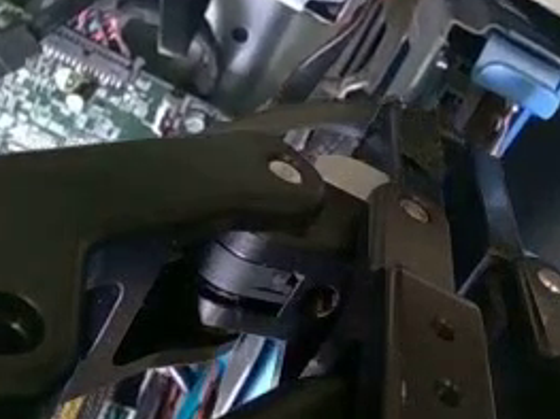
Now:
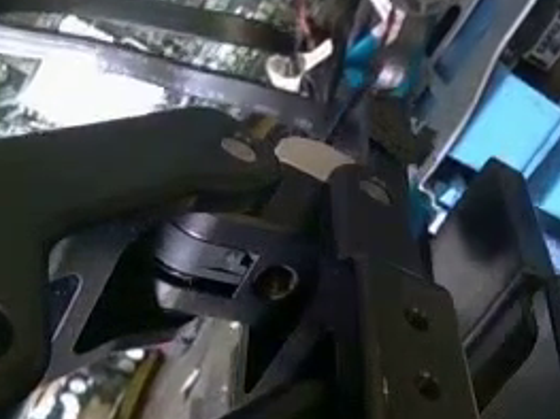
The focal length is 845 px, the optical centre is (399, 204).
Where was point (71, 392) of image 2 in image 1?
out of view
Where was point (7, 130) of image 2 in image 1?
out of view
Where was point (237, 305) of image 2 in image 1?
on the gripper
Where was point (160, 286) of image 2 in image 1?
on the gripper
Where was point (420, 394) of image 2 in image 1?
on the gripper
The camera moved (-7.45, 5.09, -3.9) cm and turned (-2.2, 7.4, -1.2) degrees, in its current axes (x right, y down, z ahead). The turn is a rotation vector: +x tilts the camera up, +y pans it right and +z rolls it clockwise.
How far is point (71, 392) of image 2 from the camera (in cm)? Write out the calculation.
Same point in image 1: out of view, so can't triangulate
Depth by eye ≈ 38.8 cm
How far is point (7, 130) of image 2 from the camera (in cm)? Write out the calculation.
Same point in image 1: out of view, so can't triangulate
Depth by eye ≈ 33.6 cm
